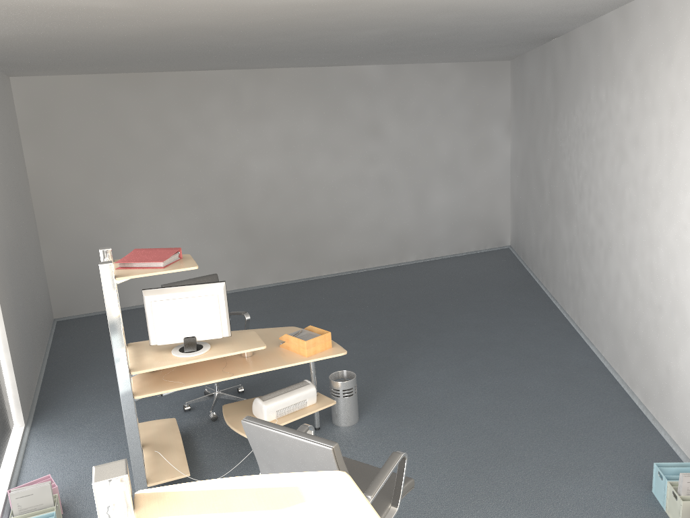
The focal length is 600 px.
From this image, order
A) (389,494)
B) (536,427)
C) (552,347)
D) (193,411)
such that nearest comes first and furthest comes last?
(389,494) < (536,427) < (193,411) < (552,347)

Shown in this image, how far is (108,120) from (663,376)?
6.60 metres

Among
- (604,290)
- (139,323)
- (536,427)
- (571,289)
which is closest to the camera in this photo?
(536,427)

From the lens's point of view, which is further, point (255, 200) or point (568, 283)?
point (255, 200)

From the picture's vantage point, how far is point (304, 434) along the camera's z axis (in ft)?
7.97

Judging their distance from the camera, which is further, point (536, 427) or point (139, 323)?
point (139, 323)

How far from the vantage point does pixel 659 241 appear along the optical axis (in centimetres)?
414

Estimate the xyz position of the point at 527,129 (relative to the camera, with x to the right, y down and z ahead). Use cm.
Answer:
(253, -180, 828)

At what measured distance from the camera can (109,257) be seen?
3.84 m

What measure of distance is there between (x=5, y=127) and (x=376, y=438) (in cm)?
485

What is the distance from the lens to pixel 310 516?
1.26m

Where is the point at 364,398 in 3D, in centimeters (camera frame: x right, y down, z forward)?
(17, 116, 499)

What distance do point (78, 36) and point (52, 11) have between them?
1001 mm

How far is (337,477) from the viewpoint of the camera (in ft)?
4.55

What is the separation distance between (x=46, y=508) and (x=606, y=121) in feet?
16.5

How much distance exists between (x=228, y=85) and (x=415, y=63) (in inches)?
107

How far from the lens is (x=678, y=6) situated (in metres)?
3.71

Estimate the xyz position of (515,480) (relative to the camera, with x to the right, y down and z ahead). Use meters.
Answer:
(1.07, 1.39, 3.76)

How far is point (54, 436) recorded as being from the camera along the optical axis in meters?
4.70

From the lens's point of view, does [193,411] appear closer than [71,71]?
Yes

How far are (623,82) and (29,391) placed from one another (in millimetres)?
5570

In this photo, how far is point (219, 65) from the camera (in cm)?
714

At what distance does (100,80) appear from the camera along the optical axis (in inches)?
287
